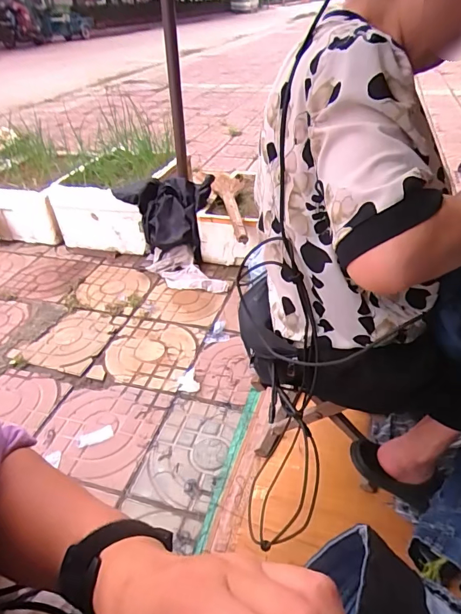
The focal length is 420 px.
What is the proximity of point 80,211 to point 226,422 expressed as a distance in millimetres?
1224

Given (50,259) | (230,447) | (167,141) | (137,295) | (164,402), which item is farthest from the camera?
(167,141)

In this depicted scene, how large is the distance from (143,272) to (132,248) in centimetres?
16.5

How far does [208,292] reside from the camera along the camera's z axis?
1.65 meters

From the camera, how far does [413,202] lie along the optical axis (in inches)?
16.35

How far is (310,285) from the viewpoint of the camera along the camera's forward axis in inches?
24.60

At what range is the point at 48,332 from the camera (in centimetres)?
150.4

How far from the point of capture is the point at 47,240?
203.8 cm

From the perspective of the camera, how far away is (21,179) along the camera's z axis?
7.079 ft

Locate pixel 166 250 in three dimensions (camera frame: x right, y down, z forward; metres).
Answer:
(-0.270, -0.240, 1.765)

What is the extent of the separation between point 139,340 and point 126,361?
0.348 feet

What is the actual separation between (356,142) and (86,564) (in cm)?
43.3

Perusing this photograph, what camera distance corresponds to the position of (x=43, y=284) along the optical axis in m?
1.78

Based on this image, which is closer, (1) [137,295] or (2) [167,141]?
(1) [137,295]

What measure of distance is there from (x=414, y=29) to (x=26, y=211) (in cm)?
183.2

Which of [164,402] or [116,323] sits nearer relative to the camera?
[164,402]

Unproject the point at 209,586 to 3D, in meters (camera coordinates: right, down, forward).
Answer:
(-0.009, 0.121, 0.182)

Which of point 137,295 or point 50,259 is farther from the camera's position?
point 50,259

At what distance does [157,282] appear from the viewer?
68.61 inches

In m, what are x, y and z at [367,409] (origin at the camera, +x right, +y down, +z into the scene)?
(0.248, 0.185, 0.757)

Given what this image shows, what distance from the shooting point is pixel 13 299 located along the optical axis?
1685 millimetres

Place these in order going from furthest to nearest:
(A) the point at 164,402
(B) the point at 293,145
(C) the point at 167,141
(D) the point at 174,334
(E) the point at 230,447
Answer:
(C) the point at 167,141 → (D) the point at 174,334 → (A) the point at 164,402 → (E) the point at 230,447 → (B) the point at 293,145

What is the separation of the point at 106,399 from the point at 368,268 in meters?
1.00
